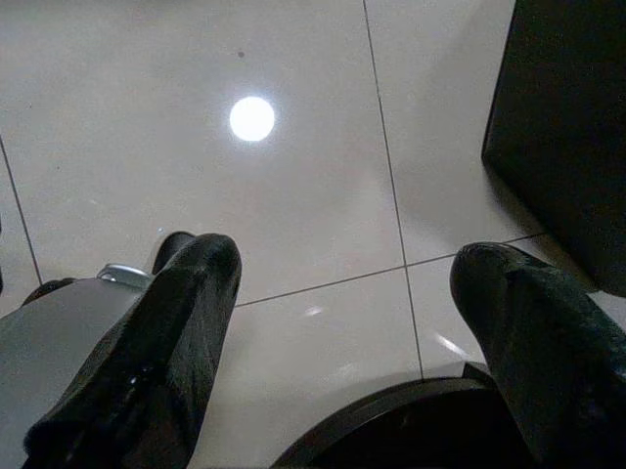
pixel 210,334 or pixel 373,182 nearer to camera
(A) pixel 210,334
(B) pixel 373,182
=> A
Depth estimate for pixel 274,258, please.
(A) 3 inches
(B) 24 inches
(C) 5 inches
(D) 11 inches
=> B
Please determine how far apart pixel 335,247 and pixel 459,139 are.
(A) 3 inches
(B) 11 inches
(C) 1 inch
(D) 6 inches
=> B
